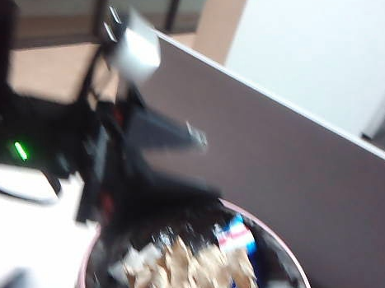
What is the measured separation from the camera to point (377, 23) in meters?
1.932

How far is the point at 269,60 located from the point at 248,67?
117mm

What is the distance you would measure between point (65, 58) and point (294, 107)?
2.896 metres

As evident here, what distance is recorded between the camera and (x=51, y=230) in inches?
28.21

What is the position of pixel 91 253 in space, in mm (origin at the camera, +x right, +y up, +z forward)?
(-102, -112, 384)

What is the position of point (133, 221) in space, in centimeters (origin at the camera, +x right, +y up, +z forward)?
(-4.0, -5.3, 25.8)

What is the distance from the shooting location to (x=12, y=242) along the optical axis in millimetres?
673

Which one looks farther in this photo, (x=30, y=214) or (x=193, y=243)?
(x=30, y=214)

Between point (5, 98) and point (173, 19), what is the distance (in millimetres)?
4319

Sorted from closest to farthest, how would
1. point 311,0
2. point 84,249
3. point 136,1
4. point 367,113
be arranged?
1. point 84,249
2. point 311,0
3. point 367,113
4. point 136,1

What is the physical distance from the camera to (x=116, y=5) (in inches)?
144.15

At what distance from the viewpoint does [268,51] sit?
1974mm

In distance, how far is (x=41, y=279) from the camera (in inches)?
24.84

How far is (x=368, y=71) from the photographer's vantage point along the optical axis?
6.854ft

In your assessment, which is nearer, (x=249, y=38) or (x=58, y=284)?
(x=58, y=284)

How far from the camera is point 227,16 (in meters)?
2.031

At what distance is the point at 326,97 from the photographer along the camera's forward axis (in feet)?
7.056

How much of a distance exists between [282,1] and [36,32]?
220.6 centimetres

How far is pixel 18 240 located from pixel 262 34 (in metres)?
1.594

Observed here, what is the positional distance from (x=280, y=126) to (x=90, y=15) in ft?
10.666

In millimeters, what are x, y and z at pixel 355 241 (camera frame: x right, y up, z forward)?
(265, -159, 625)

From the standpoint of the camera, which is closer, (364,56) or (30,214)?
(30,214)

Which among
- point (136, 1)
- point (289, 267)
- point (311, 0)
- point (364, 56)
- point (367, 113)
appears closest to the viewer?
point (289, 267)
